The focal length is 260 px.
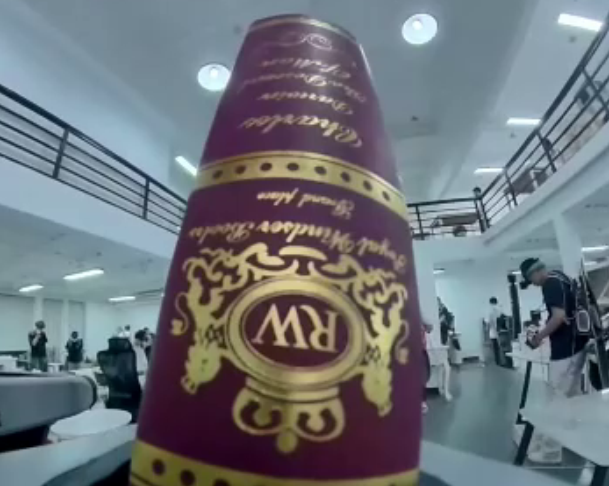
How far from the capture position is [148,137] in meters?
4.42

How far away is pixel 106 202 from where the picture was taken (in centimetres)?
281.1

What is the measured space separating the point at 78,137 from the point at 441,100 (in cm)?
686.2

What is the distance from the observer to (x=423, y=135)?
7.00m

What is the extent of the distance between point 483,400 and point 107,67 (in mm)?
7609

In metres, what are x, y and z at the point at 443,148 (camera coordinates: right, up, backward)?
(3.936, 2.729, -7.399)

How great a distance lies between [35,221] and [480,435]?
5064mm

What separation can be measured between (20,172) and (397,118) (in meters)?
7.26

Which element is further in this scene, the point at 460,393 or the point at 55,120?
the point at 460,393

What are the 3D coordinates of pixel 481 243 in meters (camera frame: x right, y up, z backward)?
(3.844, 0.116, -5.515)

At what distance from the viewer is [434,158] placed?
795.3cm

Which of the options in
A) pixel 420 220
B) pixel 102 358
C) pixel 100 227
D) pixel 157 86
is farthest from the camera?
pixel 420 220

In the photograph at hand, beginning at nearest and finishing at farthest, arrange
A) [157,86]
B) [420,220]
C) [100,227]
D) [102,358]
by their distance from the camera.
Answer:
[102,358]
[100,227]
[157,86]
[420,220]

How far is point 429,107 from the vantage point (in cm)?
597.9

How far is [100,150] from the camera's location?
296.1cm

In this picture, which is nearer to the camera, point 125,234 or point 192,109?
point 125,234

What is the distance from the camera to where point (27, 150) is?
191.5 centimetres

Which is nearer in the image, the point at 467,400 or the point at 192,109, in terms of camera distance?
the point at 467,400

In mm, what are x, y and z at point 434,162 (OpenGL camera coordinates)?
(3991, 2523, -8116)

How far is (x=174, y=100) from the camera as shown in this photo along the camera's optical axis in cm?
463.7

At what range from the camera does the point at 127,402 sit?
1823 millimetres

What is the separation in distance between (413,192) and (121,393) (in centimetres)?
1023.1

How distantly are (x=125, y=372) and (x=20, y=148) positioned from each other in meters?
2.72
